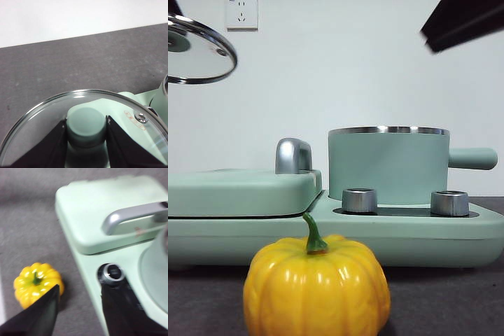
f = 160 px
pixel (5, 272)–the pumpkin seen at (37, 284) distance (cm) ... 9.9
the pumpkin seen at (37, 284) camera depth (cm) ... 25.4
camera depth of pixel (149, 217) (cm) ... 30.4
